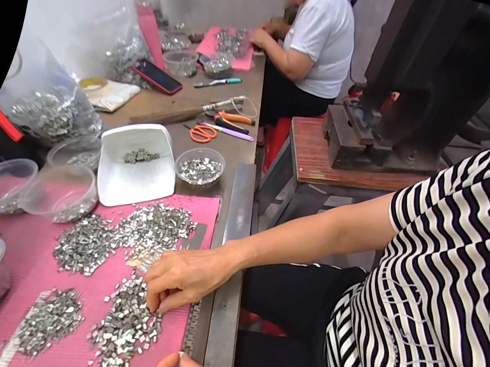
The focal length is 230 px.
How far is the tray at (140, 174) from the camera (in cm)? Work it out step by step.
Edges: (135, 124), (135, 203)
Physical span across the view ≈ 17.2 cm
Span in the image = 203 − 124 = 79 px
Distance from the camera = focal length × physical span ÷ span in the image = 230 × 17.2 ÷ 79 = 50.1 cm
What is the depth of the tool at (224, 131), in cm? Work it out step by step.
Edges: (200, 123), (253, 139)
Physical span across the view ≈ 16.2 cm
Span in the image = √((253 − 200)² + (139 − 123)²) = 55 px
Distance from the camera = focal length × physical span ÷ span in the image = 230 × 16.2 ÷ 55 = 67.7 cm
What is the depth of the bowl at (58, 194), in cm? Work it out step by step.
Edges: (19, 198), (98, 198)
Physical span across the view ≈ 15.2 cm
Span in the image = 98 − 19 = 79 px
Distance from the camera = focal length × physical span ÷ span in the image = 230 × 15.2 ÷ 79 = 44.3 cm
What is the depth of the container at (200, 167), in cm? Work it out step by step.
Edges: (175, 166), (224, 166)
Physical span across the view ≈ 11.3 cm
Span in the image = 224 − 175 = 49 px
Distance from the camera = focal length × physical span ÷ span in the image = 230 × 11.3 ÷ 49 = 53.0 cm
